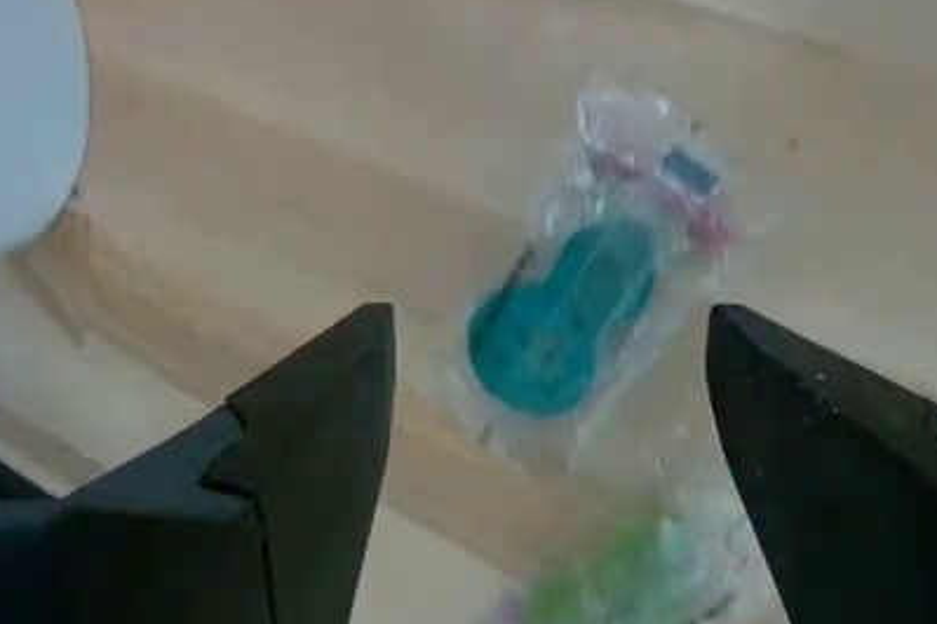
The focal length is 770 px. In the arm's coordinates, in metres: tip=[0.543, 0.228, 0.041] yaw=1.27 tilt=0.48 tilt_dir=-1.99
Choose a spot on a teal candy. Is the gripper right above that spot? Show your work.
Teal candy: pixel (541, 324)
Where the gripper would land: (632, 283)
Offset right in the image ≈ -0.016 m
Offset up in the image ≈ -0.010 m
Image right, in the arm's axes = (cos(yaw), sin(yaw)) = (cos(1.27), sin(1.27)) = (0.296, 0.955)
Image up, in the arm's axes = (-sin(yaw), cos(yaw)) = (-0.955, 0.296)
Move = offset right × image right + offset up × image up = -0.016 × (0.296, 0.955) + (-0.010) × (-0.955, 0.296) = (0.005, -0.018) m
Target = tip + move = (0.543, 0.228) + (0.005, -0.018) = (0.548, 0.210) m
Length of the move = √(0.005² + (-0.018)²) = 0.019 m
Lined up (within 0.02 m)? 0.019 < 0.02, so yes
